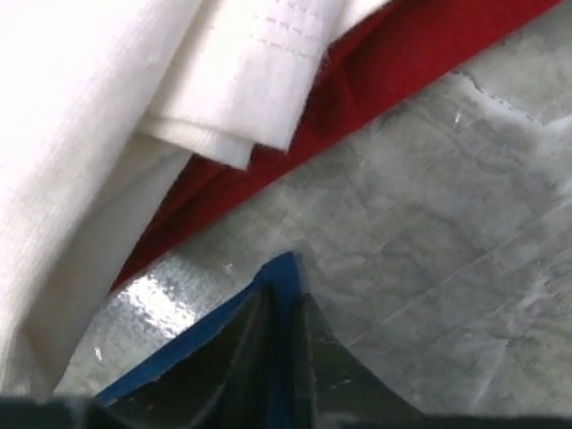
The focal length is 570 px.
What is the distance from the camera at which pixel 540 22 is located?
0.461 feet

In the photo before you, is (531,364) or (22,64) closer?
(22,64)

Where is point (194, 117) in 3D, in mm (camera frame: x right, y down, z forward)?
(-14, -15, 88)

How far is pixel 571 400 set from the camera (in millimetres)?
148

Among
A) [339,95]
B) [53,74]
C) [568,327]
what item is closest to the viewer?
[53,74]

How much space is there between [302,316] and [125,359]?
2.52 inches

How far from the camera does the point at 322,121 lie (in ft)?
0.421

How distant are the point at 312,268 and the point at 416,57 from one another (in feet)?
0.197

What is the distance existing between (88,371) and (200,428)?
0.374 ft

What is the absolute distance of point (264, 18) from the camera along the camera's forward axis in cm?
8.7

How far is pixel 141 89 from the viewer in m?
0.082

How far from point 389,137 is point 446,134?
1.4cm

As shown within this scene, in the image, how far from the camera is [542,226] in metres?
0.145

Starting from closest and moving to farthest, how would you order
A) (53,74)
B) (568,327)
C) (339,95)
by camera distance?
(53,74) < (339,95) < (568,327)

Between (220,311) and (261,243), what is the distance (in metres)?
0.022

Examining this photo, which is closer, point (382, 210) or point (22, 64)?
point (22, 64)

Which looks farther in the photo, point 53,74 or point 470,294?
point 470,294

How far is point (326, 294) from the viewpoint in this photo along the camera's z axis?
0.152 m

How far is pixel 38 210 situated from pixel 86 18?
0.027m

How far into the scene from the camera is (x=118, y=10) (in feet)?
0.258

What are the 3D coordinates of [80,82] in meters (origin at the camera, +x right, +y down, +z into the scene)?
(-0.028, -0.018, 0.079)

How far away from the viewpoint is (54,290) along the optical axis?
92 mm

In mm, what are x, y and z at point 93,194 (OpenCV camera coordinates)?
(-28, -3, 83)
